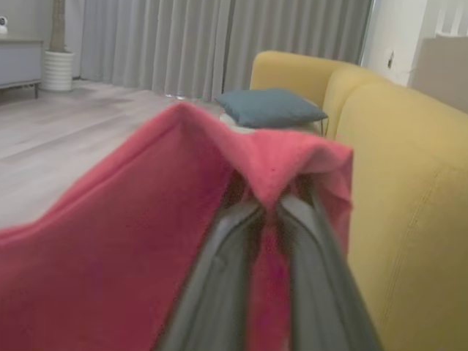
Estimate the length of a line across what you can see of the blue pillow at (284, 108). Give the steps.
Real size ≈ 48.8 cm
Edge pixels: (224, 108), (318, 108)
Size in pixels = 318 − 224 = 94 px
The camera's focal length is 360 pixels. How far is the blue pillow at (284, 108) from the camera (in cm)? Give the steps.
Depth = focal length × real size ÷ size in pixels = 360 × 48.8 ÷ 94 = 186.9 cm
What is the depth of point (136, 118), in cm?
285.0
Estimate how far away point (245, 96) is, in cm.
195.0
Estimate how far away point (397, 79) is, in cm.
202.5
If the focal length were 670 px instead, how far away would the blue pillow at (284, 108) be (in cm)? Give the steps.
Depth = focal length × real size ÷ size in pixels = 670 × 48.8 ÷ 94 = 347.8 cm
